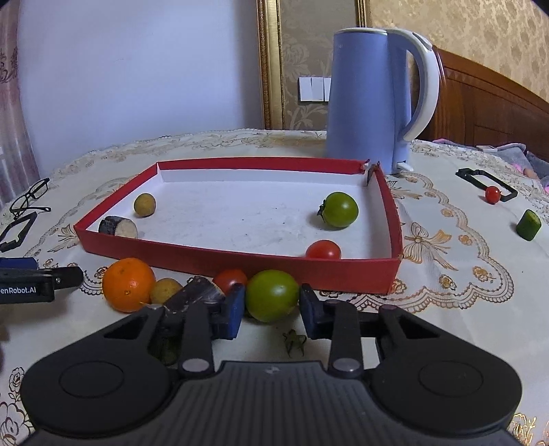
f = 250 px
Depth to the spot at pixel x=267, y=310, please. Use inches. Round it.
About 6in
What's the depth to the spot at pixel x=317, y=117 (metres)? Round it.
About 0.84m
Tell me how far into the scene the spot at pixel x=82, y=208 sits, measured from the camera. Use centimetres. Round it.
About 32cm
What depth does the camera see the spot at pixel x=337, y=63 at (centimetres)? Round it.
About 32cm
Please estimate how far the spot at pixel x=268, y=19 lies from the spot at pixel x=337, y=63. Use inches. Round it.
About 21in
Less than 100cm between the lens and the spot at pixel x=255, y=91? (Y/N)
Y
